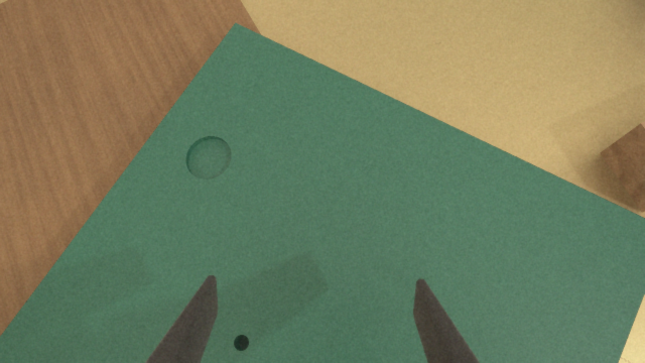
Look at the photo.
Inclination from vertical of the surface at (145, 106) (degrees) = 90
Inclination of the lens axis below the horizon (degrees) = 71
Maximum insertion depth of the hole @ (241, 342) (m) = 0.008
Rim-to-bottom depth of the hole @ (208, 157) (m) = 0.003
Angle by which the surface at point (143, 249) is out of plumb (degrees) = 90
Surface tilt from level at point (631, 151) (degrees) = 90
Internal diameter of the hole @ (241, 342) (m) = 0.006
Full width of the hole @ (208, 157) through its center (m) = 0.020
